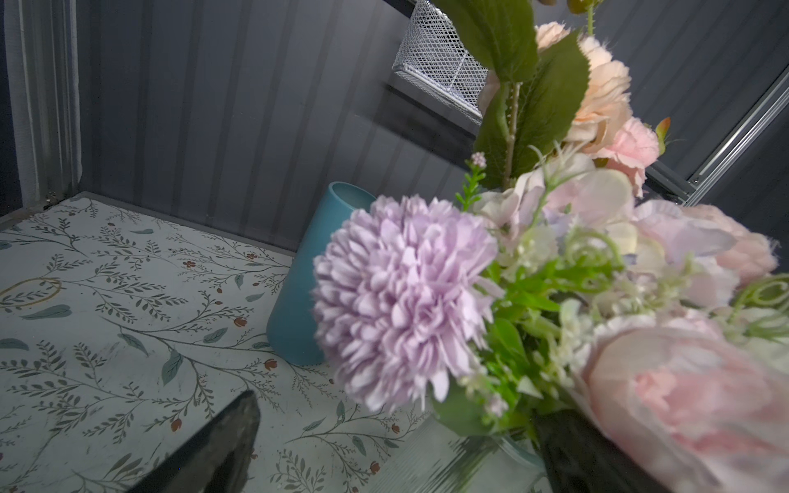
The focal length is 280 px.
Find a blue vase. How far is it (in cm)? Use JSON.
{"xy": [291, 322], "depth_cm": 33.3}
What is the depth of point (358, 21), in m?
0.425
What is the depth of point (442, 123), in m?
0.520
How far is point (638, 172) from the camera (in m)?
0.151
